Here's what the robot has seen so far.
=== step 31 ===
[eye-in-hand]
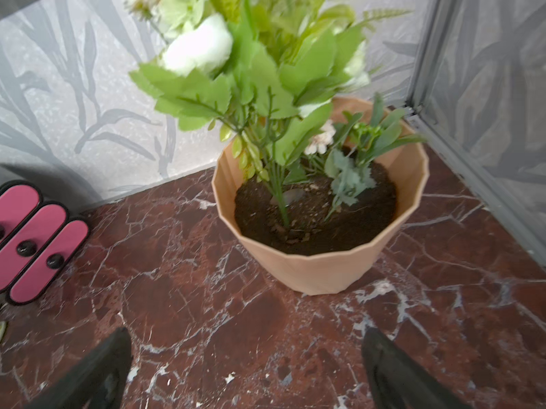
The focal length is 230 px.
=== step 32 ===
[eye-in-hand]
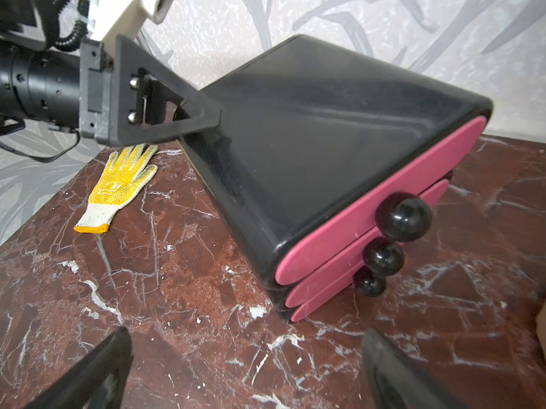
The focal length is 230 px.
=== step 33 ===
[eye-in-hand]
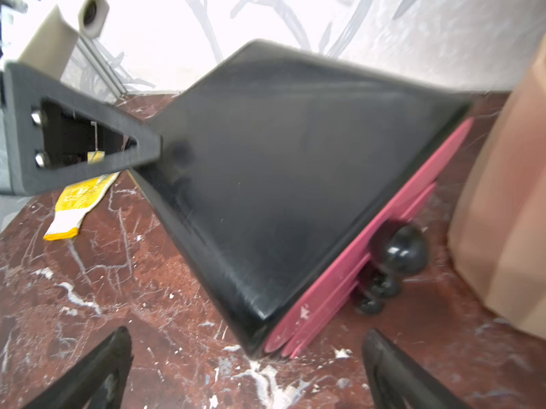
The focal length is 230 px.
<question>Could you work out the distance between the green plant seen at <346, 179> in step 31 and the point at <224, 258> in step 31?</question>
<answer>10 in</answer>
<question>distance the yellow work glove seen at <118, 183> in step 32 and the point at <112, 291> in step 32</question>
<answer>9 in</answer>
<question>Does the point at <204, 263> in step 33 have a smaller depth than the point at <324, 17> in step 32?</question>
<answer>yes</answer>
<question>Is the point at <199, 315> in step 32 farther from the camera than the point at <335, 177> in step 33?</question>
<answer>yes</answer>
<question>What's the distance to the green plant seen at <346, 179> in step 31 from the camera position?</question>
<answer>9 in</answer>
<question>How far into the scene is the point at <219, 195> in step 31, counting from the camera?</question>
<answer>9 in</answer>
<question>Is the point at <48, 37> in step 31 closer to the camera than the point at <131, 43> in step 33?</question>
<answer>yes</answer>
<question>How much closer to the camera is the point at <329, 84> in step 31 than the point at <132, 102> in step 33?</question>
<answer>18 in</answer>
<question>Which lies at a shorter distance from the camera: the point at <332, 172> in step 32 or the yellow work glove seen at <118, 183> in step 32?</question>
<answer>the point at <332, 172> in step 32</answer>
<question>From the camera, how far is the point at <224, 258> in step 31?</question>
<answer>16 in</answer>
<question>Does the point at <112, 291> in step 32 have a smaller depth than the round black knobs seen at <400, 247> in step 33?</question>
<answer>no</answer>
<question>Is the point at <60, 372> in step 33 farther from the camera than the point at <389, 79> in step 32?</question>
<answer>yes</answer>
